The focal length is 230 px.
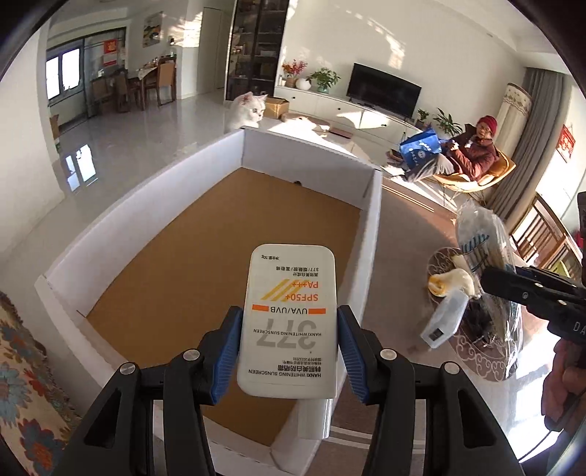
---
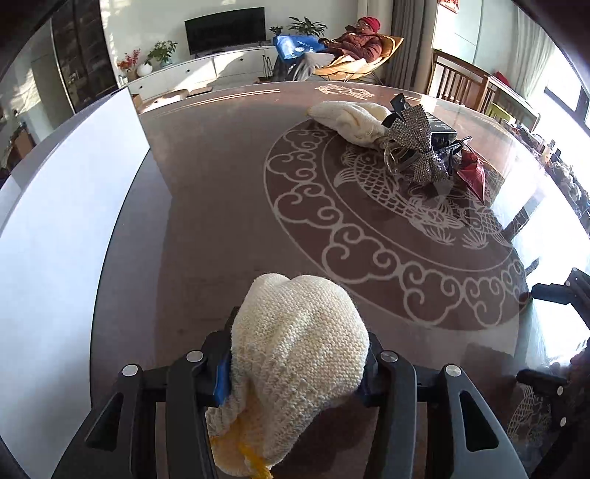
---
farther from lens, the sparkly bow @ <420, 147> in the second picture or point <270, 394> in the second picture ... sparkly bow @ <420, 147> in the second picture
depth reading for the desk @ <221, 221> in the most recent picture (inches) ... 7
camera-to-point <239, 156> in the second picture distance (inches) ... 9
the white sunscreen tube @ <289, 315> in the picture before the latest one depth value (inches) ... 5
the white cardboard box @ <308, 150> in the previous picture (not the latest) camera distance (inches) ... 17
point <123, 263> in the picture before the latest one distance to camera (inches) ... 11
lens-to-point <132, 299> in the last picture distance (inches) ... 6
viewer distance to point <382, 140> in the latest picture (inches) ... 8
